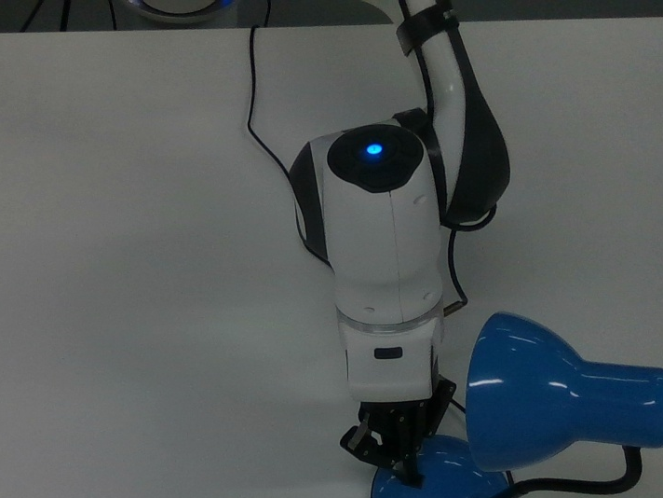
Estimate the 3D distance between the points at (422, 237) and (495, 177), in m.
0.116
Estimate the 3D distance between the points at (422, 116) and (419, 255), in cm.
14.2
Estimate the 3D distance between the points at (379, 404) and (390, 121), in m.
0.239
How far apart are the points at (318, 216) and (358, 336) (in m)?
0.100
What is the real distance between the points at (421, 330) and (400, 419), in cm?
11.9
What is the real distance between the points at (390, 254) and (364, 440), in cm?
21.2
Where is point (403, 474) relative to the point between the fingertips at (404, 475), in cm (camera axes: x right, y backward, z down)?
-0.4, 1.5, -0.3
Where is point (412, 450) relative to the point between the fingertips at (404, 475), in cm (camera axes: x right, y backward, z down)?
0.1, 3.2, -2.9
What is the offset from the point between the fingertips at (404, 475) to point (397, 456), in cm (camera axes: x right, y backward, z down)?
-1.5, 4.0, -2.4
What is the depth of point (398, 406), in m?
0.712
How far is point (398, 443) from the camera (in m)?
0.764
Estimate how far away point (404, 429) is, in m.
0.756
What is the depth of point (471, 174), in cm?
66.8
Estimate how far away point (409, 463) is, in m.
0.800
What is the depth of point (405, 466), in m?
0.797
